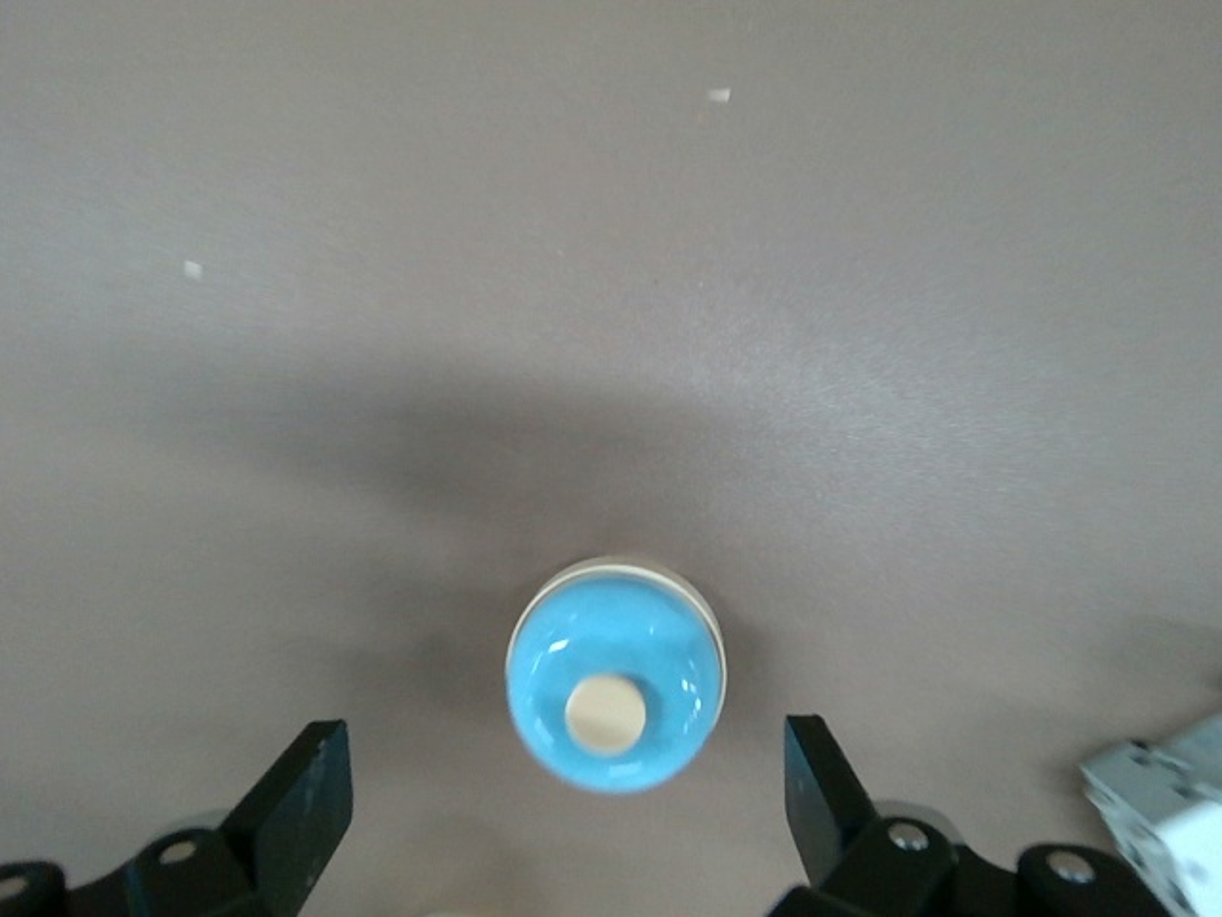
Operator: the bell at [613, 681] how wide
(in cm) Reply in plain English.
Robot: Edge to edge, the bell at [613, 681] spans 5.7cm.
